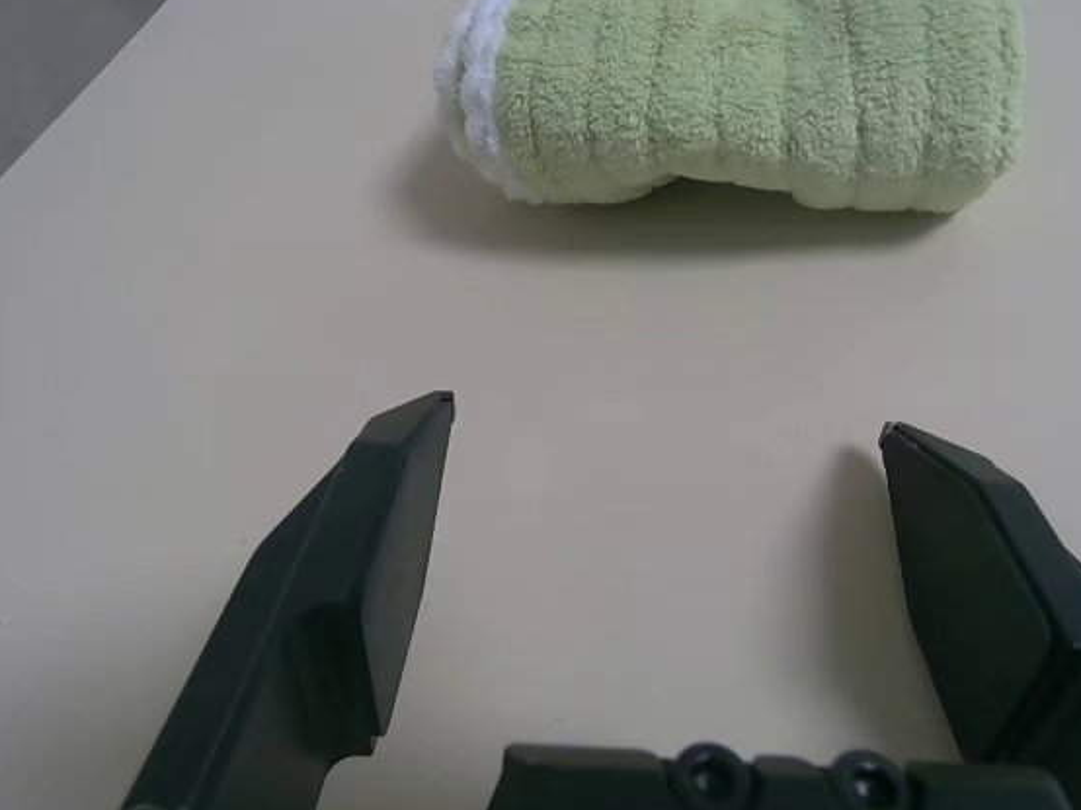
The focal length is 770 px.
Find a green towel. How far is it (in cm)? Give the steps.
Position in the image: (832, 63)
Edge pixels: (438, 67), (1023, 67)
Size in the image = 1023 - 438 = 585 px
True size ≈ 13.1 cm
Depth = focal length * true size / size in the image = 770 * 13.1 / 585 = 17.2 cm
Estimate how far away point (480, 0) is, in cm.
19.1
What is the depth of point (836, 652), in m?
0.13
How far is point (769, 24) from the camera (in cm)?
16.8
